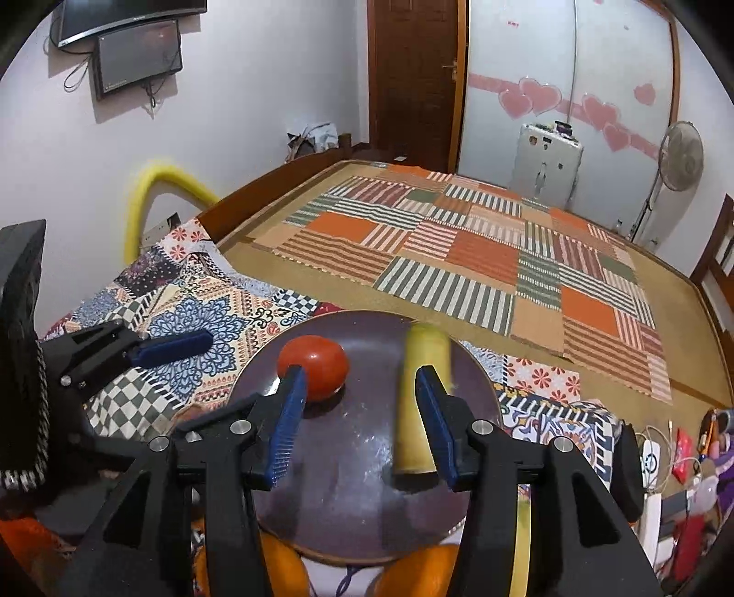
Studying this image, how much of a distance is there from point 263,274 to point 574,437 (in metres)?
0.63

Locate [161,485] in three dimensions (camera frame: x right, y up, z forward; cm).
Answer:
(-5.2, -4.8, 5.0)

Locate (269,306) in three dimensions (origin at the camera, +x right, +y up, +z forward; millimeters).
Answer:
(-94, -2, 290)

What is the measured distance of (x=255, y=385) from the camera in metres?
0.20

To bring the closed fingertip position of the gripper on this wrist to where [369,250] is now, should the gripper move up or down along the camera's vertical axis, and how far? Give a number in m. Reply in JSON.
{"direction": "up", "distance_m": 0.167}

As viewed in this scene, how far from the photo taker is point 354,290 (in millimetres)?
574

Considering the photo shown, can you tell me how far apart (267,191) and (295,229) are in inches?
8.37

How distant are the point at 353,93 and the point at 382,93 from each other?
258 mm

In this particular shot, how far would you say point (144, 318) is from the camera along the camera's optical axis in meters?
0.29

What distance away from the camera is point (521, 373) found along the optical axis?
0.42m

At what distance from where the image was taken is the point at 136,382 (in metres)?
0.21

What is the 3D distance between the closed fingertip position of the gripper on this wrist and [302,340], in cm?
7.5

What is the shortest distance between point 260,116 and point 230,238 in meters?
1.11

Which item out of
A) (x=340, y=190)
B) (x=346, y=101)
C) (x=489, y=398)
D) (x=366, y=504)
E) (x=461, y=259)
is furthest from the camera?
(x=346, y=101)

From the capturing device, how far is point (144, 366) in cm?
12.9

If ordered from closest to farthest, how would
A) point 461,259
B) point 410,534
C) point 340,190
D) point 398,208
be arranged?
point 410,534, point 461,259, point 398,208, point 340,190

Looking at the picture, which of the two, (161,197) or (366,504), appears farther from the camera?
(161,197)

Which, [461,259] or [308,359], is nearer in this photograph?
[308,359]

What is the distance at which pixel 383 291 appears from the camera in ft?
1.87

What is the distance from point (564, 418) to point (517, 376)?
254 mm

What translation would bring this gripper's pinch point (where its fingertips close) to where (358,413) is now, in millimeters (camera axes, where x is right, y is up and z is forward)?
(-1, -42, 66)

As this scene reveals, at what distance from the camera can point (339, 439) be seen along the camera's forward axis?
0.18m

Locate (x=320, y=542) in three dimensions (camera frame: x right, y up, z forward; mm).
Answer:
(-22, -136, 119)

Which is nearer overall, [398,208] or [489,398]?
[489,398]

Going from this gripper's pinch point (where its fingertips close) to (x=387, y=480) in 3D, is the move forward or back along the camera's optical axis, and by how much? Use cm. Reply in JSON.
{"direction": "forward", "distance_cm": 2.9}

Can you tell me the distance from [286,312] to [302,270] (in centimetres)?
35.8

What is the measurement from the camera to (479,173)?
5.503 feet
